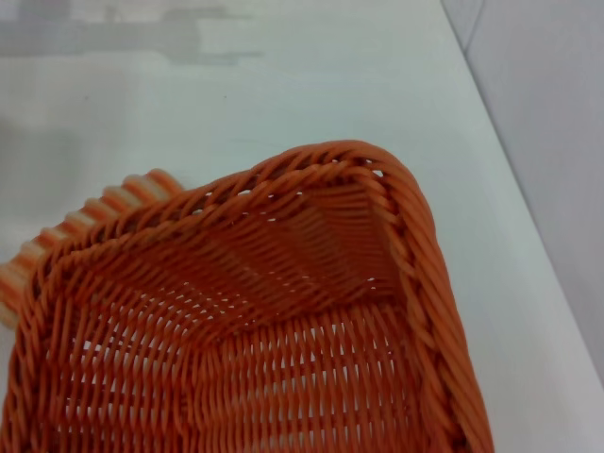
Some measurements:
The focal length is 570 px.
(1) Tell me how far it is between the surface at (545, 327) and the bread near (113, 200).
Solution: 30.3 cm
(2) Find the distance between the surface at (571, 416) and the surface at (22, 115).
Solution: 46.2 cm
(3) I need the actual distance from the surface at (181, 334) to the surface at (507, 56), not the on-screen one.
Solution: 36.3 cm
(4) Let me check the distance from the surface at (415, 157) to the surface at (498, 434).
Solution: 23.5 cm
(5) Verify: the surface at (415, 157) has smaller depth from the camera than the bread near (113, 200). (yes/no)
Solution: no
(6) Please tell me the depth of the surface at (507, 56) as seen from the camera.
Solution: 50.0 cm
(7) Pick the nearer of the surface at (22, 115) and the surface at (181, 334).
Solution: the surface at (181, 334)
